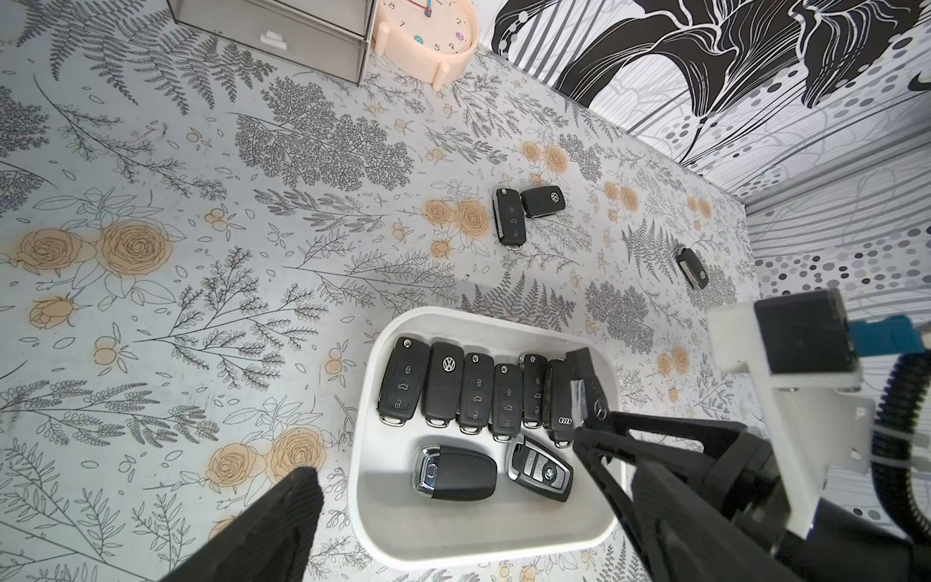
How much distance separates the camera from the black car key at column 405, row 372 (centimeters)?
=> Approximately 28.1 centimeters
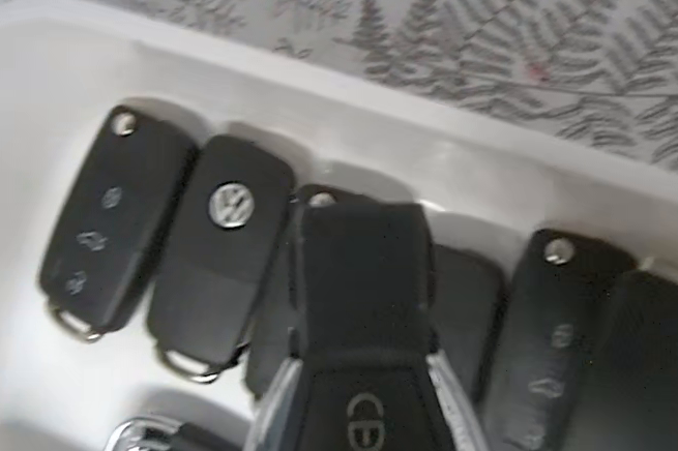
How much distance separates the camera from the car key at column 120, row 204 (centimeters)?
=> Approximately 21.3 centimeters
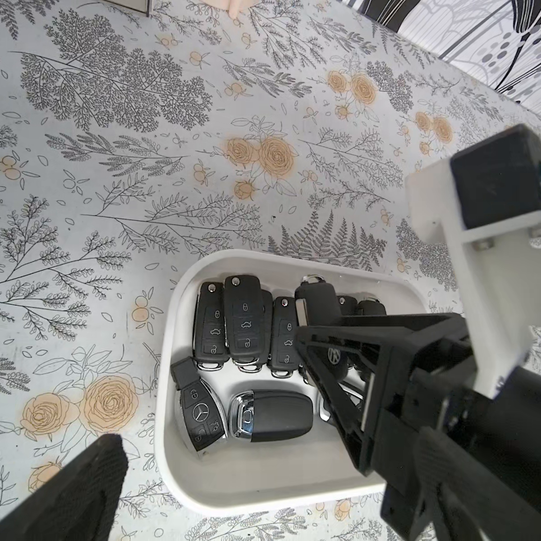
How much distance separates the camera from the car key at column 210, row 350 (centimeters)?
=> Approximately 25.5 centimeters
